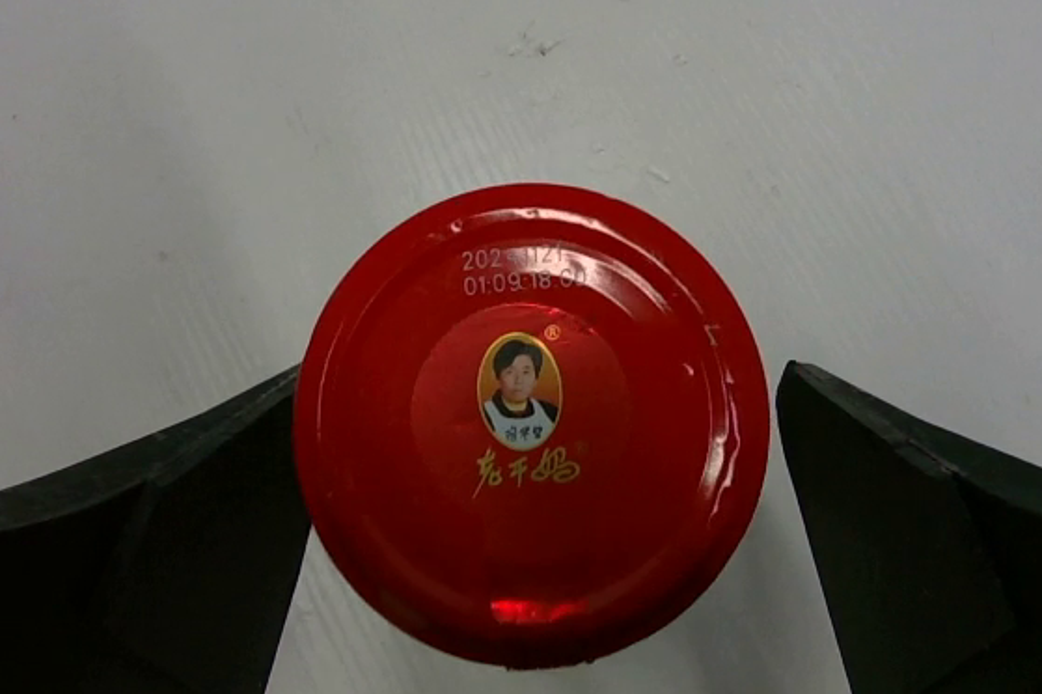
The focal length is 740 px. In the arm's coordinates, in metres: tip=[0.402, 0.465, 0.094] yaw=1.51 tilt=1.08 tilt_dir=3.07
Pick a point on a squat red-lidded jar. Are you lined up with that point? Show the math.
Squat red-lidded jar: pixel (532, 422)
Going straight down, the gripper lands at: (552, 376)
Error right in the image ≈ -0.003 m
Error up in the image ≈ -0.010 m
Image right, in the arm's axes = (cos(yaw), sin(yaw)) = (cos(1.51), sin(1.51)) = (0.061, 0.998)
Image up, in the arm's axes = (-sin(yaw), cos(yaw)) = (-0.998, 0.061)
Move = error right × image right + error up × image up = -0.003 × (0.061, 0.998) + (-0.010) × (-0.998, 0.061) = (0.010, -0.004) m
New position = tip + move = (0.402, 0.465) + (0.010, -0.004) = (0.412, 0.461) m
Length of the move = √(0.010² + (-0.004)²) = 0.011 m
Lined up (within 0.02 m)? 0.011 < 0.02, so yes
